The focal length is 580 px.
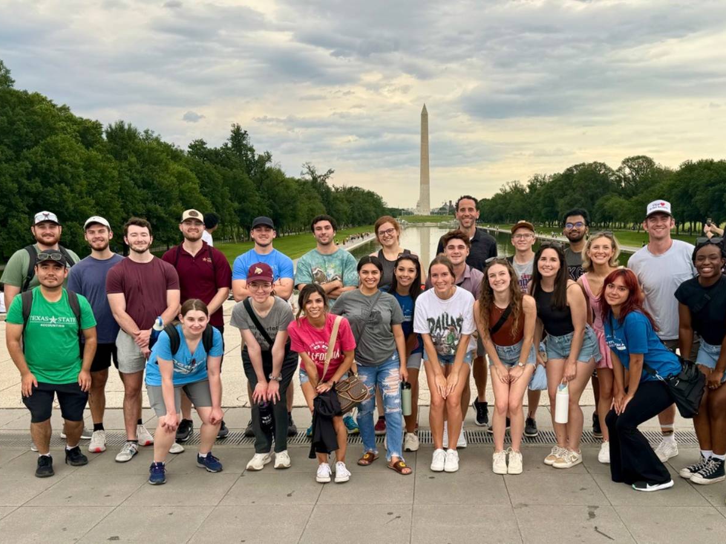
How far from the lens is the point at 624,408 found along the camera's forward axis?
4.52m

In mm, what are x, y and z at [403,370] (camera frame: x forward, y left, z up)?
(5169, -362, -883)

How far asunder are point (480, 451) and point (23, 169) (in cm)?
3047

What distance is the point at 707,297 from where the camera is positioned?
14.3 ft

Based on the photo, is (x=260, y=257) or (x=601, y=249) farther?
(x=260, y=257)

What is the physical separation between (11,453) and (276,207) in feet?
205

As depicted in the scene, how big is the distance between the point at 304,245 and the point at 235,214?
924 centimetres

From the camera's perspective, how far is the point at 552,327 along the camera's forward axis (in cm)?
495

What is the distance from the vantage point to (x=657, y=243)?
505cm

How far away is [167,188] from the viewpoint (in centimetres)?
4580

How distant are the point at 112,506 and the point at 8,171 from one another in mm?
29430

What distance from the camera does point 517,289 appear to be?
4860mm

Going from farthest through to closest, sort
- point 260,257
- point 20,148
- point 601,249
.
point 20,148, point 260,257, point 601,249

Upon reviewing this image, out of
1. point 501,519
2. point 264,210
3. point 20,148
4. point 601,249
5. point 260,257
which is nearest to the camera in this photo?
point 501,519

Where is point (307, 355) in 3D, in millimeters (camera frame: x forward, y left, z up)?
(4850, 457, -692)

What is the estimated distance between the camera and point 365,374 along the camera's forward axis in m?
5.09

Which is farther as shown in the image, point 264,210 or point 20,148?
point 264,210

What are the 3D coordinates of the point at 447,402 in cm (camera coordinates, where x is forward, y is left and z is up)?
(499, -73, -113)

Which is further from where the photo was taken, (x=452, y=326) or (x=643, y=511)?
(x=452, y=326)

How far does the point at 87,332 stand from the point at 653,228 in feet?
16.7

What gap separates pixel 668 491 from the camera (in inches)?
171

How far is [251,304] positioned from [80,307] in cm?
151

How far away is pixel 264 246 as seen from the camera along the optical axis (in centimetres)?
589
